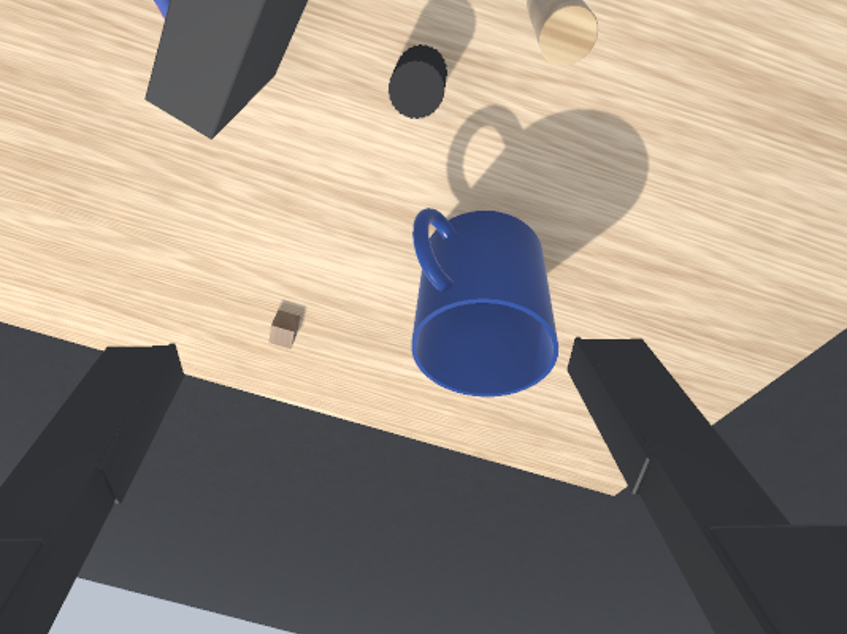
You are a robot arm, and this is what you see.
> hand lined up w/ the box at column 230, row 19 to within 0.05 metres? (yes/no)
no
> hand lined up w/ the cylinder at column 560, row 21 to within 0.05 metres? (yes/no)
no
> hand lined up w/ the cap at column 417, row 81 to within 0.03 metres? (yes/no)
no
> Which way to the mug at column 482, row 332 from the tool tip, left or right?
right
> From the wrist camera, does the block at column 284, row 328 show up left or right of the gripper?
left
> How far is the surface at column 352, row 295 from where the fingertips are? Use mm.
305 millimetres
